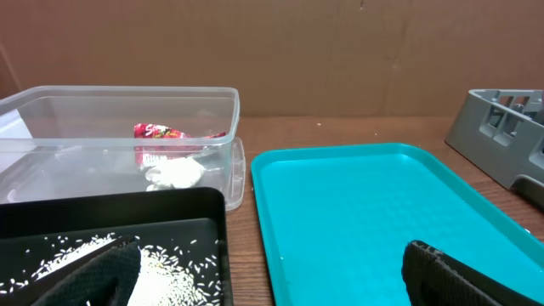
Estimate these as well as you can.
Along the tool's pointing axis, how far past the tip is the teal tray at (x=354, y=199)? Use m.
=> 0.241 meters
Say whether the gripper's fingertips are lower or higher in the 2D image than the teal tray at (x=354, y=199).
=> lower
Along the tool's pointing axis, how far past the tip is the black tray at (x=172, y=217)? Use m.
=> 0.188 meters
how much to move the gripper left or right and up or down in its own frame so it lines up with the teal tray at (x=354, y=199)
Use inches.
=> right 4.4 inches / down 5.9 inches
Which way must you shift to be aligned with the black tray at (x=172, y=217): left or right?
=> left
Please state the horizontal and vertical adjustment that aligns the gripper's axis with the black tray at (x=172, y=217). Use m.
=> left 0.118 meters / down 0.137 meters
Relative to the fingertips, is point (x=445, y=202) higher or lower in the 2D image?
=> higher
